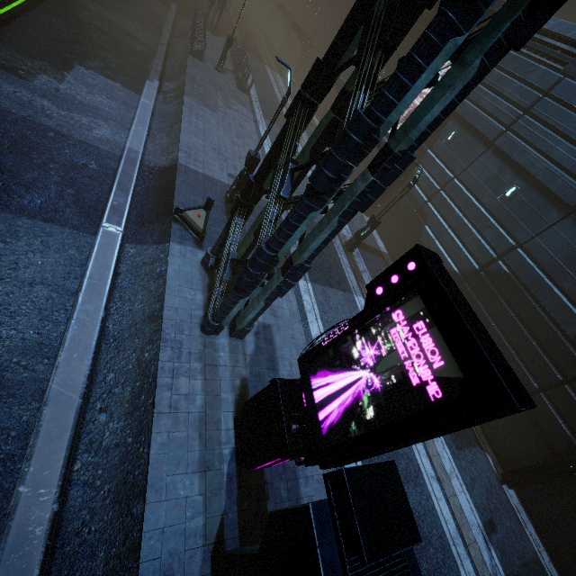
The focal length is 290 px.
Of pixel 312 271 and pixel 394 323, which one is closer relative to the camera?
pixel 394 323

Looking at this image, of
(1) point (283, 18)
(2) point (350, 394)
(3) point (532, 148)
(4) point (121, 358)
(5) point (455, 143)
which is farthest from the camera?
(1) point (283, 18)

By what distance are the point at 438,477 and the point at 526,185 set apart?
1421 centimetres

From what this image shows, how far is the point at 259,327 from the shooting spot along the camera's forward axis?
9742 millimetres

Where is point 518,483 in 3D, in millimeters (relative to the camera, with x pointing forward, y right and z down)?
(11891, 9531, 8082)

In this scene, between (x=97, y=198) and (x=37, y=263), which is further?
(x=97, y=198)

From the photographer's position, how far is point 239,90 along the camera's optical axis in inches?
933

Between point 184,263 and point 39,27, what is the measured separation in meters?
16.7

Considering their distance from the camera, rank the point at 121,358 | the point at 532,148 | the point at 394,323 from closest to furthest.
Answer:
1. the point at 394,323
2. the point at 121,358
3. the point at 532,148

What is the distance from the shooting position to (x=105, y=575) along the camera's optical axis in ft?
16.8

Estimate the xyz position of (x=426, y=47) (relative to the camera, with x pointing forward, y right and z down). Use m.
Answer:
(3.73, 1.79, -3.12)

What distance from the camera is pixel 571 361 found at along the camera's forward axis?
38.1 ft

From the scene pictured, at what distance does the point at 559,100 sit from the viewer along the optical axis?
13.9 meters

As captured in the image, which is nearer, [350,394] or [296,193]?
[350,394]

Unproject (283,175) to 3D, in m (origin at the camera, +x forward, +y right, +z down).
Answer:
(6.29, -0.11, -2.45)

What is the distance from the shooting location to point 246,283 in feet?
22.2

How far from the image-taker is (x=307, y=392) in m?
5.42

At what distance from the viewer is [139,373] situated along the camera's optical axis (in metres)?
7.31

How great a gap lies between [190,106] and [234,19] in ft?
125

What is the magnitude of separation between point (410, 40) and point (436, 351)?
97.5 ft

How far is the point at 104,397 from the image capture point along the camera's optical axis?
22.8 feet

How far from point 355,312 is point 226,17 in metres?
47.2

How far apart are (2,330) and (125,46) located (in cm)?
2160
